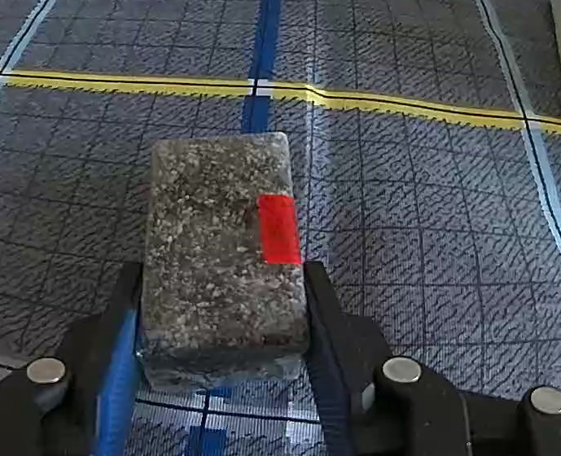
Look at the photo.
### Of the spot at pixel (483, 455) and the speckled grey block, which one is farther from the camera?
The speckled grey block.

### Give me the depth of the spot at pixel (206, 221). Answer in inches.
4.3 inches.

